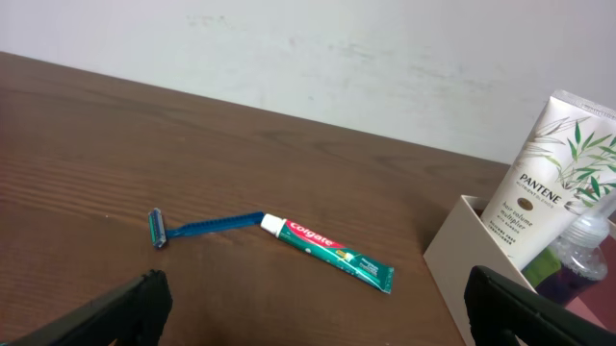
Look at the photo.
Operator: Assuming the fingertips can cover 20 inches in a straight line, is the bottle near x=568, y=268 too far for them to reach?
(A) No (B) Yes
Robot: A
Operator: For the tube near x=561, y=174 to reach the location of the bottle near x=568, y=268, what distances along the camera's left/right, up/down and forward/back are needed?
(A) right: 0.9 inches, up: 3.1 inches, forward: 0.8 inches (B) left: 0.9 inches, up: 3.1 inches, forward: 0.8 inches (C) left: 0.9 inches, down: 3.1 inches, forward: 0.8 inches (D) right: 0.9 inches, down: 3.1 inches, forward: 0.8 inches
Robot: D
